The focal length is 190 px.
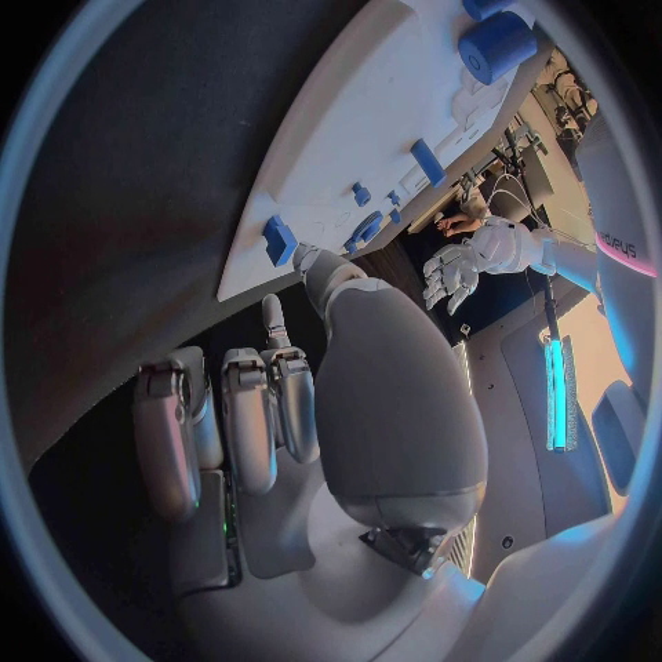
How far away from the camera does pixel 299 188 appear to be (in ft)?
0.329

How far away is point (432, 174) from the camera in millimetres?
130

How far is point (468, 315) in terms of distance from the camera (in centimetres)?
229.7

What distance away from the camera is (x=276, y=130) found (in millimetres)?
78

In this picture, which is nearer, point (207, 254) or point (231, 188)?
point (231, 188)

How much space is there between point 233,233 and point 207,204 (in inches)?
1.51

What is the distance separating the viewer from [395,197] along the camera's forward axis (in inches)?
9.68

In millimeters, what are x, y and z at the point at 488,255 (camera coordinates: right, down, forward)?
(334, -123, 284)

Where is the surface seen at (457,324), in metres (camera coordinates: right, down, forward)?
(1.983, -0.069, 2.419)

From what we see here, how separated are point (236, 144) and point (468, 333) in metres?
3.132

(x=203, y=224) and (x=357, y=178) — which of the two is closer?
(x=203, y=224)

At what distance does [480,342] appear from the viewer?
2078 millimetres

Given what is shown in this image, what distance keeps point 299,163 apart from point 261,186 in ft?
0.090

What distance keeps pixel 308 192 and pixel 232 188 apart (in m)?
0.048

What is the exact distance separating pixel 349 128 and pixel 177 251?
12.0 centimetres

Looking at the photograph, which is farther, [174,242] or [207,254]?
[207,254]

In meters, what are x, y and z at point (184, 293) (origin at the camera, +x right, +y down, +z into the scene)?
(-0.120, -0.025, 0.128)

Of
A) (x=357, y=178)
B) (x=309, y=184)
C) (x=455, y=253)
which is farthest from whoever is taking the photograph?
(x=455, y=253)

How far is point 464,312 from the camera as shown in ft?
7.623

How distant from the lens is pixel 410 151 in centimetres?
13.5

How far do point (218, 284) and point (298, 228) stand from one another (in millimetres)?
91

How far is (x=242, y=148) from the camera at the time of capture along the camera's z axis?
73 mm

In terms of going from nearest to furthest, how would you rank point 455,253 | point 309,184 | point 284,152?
point 284,152 → point 309,184 → point 455,253
